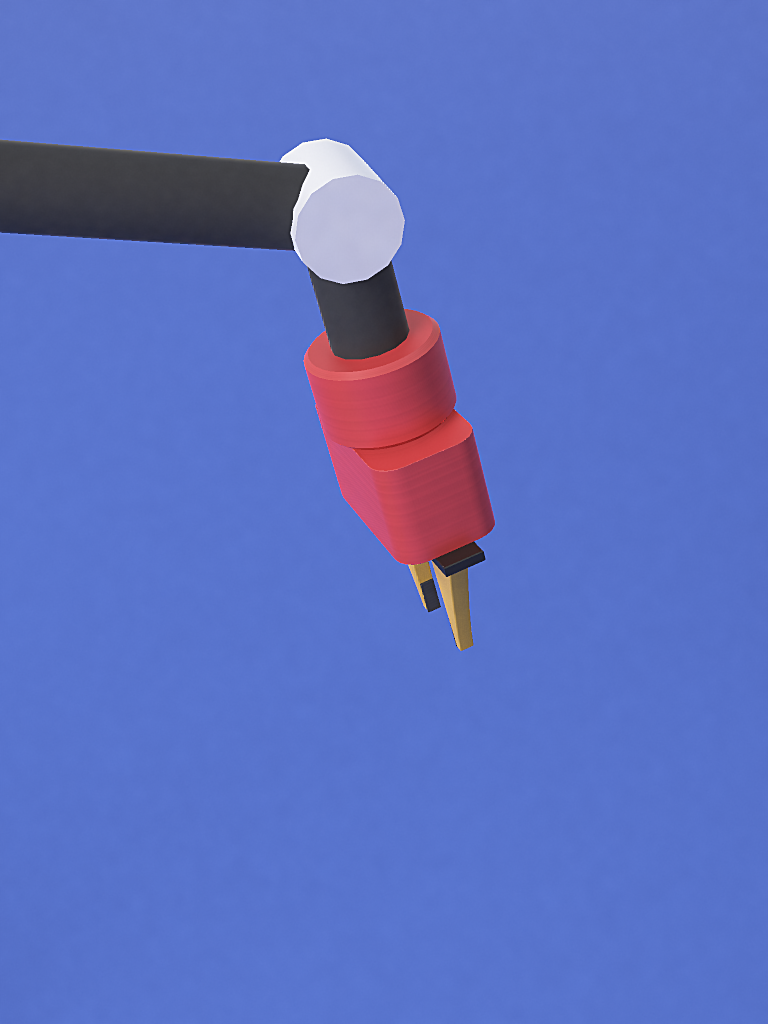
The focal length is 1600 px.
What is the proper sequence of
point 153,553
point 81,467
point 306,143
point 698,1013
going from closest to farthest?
point 306,143 → point 698,1013 → point 153,553 → point 81,467

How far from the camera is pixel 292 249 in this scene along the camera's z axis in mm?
753

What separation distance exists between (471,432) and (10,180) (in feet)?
0.814

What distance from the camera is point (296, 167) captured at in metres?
0.740

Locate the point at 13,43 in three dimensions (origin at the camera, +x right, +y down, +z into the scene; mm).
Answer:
(-790, -999, 3412)

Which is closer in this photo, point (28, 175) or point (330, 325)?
point (28, 175)

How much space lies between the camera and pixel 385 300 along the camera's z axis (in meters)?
0.768

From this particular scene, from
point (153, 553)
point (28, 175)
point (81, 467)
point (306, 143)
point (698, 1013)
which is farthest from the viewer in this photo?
point (81, 467)

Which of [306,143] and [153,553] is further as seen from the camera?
[153,553]

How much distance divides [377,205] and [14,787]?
76.4 centimetres

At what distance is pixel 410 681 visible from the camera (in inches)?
55.69

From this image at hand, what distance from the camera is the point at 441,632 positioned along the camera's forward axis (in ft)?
4.837

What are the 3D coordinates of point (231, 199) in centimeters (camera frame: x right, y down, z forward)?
(-6.9, -14.1, 72.2)

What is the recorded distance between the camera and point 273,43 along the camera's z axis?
10.720 feet

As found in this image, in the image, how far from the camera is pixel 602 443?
5.761 feet

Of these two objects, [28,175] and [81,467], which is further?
[81,467]

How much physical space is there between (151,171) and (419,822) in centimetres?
68.8

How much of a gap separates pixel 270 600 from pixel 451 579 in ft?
2.414

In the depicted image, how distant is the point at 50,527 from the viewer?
1.684 meters

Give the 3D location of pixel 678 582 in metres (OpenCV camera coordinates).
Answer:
(0.279, 0.067, 1.517)

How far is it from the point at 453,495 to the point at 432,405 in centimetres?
4.6

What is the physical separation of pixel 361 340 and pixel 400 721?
25.58 inches

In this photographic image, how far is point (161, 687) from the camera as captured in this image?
1432 millimetres
